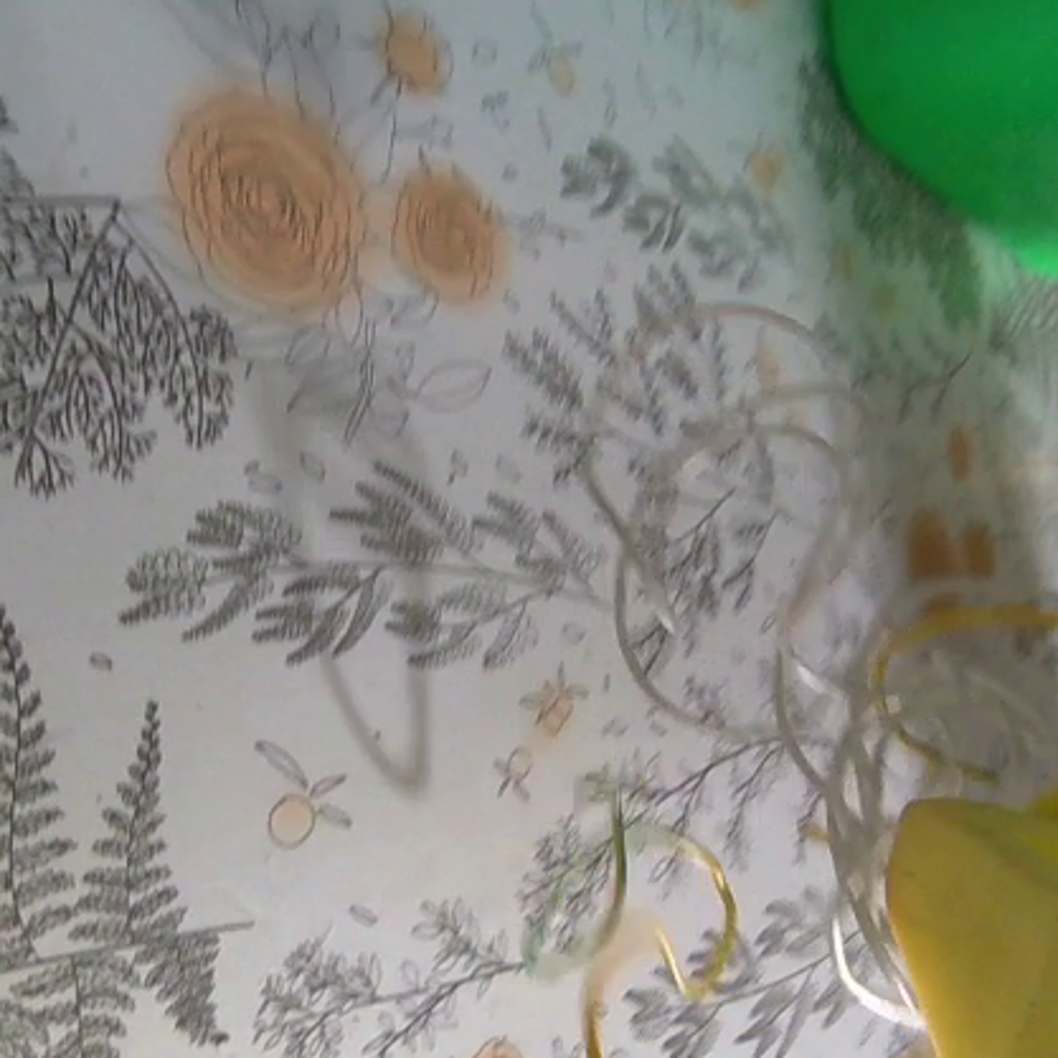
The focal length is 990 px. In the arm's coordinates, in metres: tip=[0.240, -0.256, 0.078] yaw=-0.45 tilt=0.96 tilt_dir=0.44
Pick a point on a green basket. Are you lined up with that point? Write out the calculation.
Green basket: at (1018, 29)
Spot straight below the gripper: (131, 823)
Offset right in the picture ≈ 0.221 m
Offset up in the picture ≈ 0.203 m
Picture right, in the arm's axes = (cos(yaw), sin(yaw)) = (cos(-0.45), sin(-0.45)) = (0.900, -0.435)
Picture up, in the arm's axes = (-sin(yaw), cos(yaw)) = (0.435, 0.900)
Move = offset right × picture right + offset up × picture up = 0.221 × (0.900, -0.435) + 0.203 × (0.435, 0.900) = (0.287, 0.087) m
Goal = tip + move = (0.240, -0.256) + (0.287, 0.087) = (0.527, -0.169) m
Distance to move = √(0.287² + 0.087²) = 0.300 m
Lined up (within 0.02 m)? 0.300 ≥ 0.02, so no
